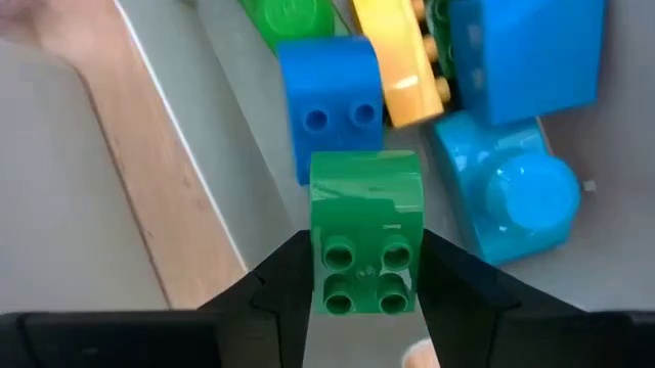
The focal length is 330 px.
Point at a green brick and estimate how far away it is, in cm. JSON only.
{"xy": [366, 208], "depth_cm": 9.1}
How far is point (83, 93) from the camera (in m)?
0.168
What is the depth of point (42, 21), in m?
0.169
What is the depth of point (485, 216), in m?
0.111
